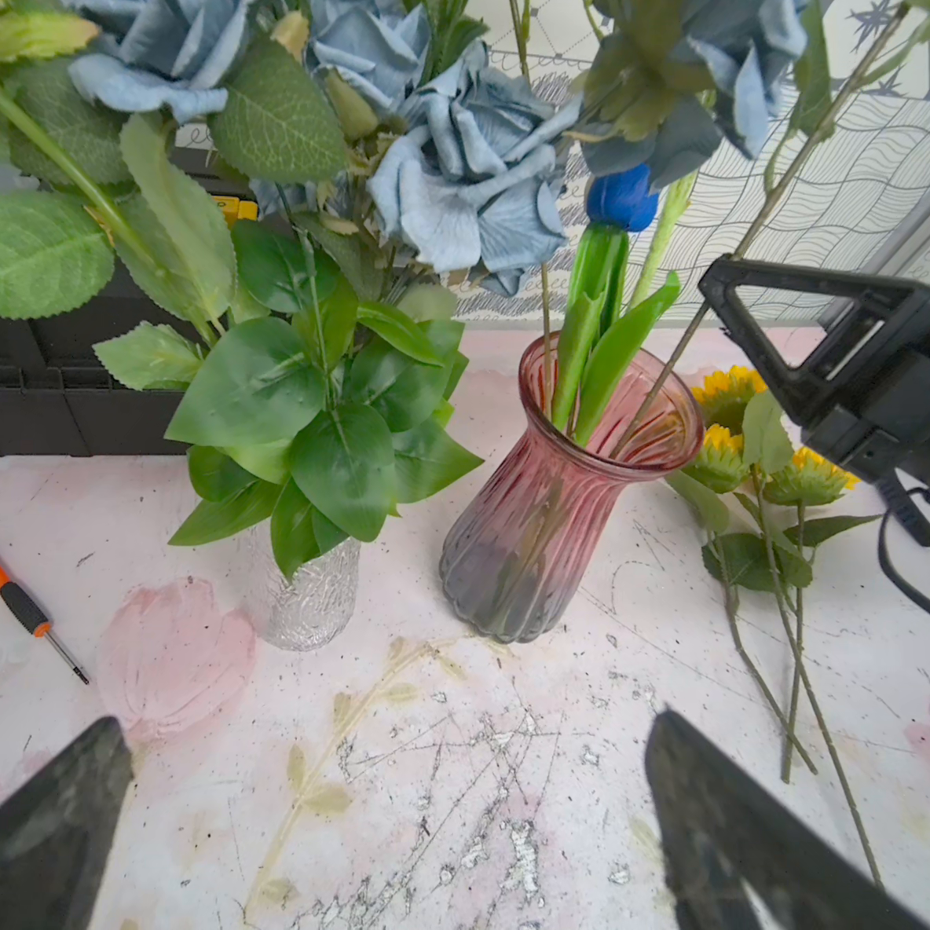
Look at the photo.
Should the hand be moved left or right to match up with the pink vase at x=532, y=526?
The answer is right.

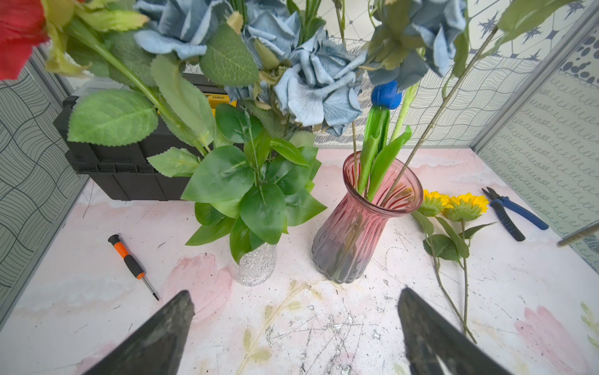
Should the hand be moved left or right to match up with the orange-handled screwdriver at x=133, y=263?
The answer is left.

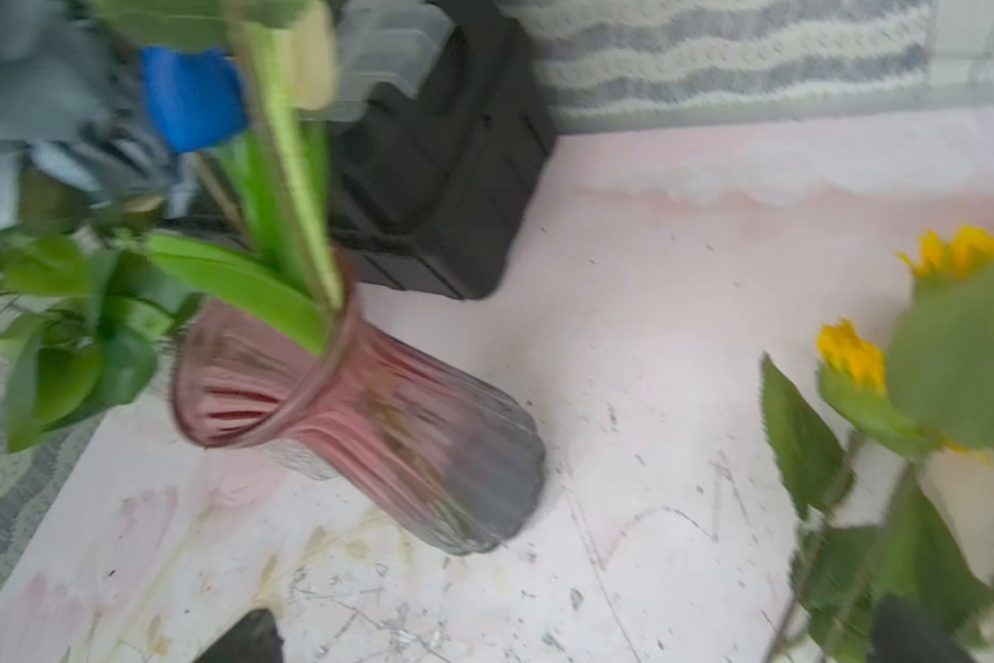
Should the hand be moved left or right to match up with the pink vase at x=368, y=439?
The answer is left.

